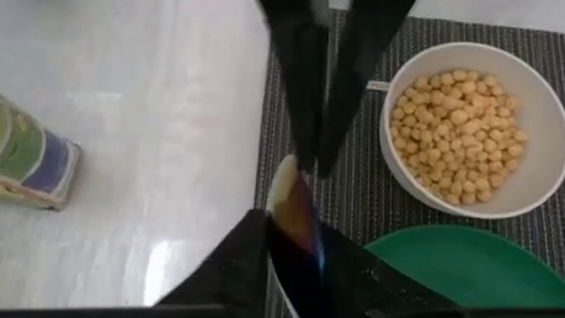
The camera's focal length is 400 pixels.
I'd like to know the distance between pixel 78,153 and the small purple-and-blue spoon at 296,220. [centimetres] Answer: 31.9 cm
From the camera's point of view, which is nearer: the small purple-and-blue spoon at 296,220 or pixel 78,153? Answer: The small purple-and-blue spoon at 296,220
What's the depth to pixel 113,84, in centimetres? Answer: 38.2 cm
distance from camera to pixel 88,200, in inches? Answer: 13.7 in
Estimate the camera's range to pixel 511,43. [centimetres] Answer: 44.9 cm
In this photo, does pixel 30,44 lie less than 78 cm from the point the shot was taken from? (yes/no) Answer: Yes
